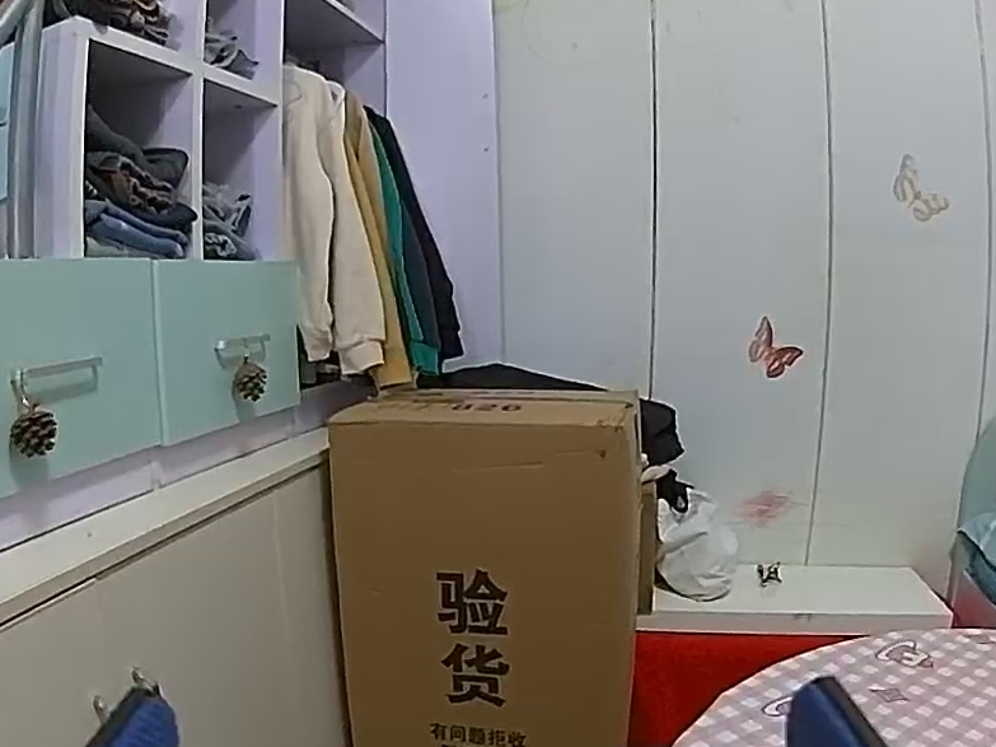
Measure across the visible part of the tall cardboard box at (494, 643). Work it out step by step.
True span ≈ 44.5 cm
Endpoints: (342, 643), (632, 643)
Apparent span = 632 - 342 = 290 px
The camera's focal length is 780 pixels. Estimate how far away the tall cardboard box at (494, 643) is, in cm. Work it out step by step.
Distance = focal length × true span / apparent span = 780 × 44.5 / 290 = 119.7 cm
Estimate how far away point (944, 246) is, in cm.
146.4
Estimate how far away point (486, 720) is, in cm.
117.1
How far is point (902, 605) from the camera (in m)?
1.420
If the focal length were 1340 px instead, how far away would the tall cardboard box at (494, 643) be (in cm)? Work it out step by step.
Distance = focal length × true span / apparent span = 1340 × 44.5 / 290 = 205.6 cm
